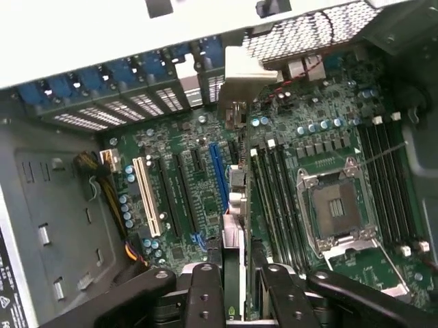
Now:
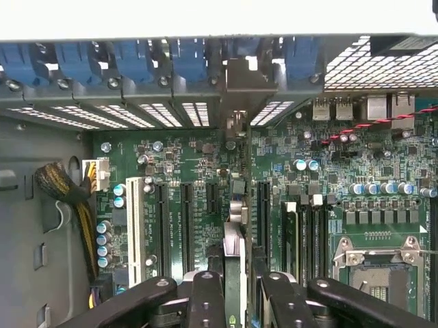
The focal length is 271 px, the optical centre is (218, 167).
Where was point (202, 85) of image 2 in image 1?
[163, 76]
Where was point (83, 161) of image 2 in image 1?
[100, 152]
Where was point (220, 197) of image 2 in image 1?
[202, 158]
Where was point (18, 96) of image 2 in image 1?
[61, 106]
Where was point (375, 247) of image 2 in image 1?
[325, 170]
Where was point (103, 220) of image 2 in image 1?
[123, 194]
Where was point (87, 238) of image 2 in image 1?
[114, 208]
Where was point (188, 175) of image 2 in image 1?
[176, 148]
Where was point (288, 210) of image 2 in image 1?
[251, 155]
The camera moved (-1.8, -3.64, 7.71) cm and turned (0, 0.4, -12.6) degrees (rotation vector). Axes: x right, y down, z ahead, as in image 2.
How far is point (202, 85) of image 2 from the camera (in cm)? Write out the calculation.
Match in image 1: (163, 76)
Lens distortion: small
Without the rotation = (163, 76) rotated by (0, -0.4, 12.6) degrees = (182, 66)
Shift in x = 182 − 202 = -20 px
Pixels from centre = 182 − 218 = -36 px
Depth = (focal length × move right − pixels from centre × move ahead) / shift = (271 × (-1.8) − (-36) × 7.71) / (-20) = (-487.8 − (-277.56)) / (-20) = -210.24 / (-20) = 10.5 cm
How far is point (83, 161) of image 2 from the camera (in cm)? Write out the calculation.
Match in image 1: (100, 152)
Lens distortion: small
Without the rotation = (100, 152) rotated by (0, -0.4, 12.6) degrees = (104, 126)
Shift in y = 126 − 161 = -35 px
Pixels from centre = 126 − 167 = -41 px
Depth = (focal length × move down − pixels from centre × move ahead) / shift = (271 × (-3.64) − (-41) × 7.71) / (-35) = (-986.44 − (-316.11)) / (-35) = -670.33 / (-35) = 19.2 cm
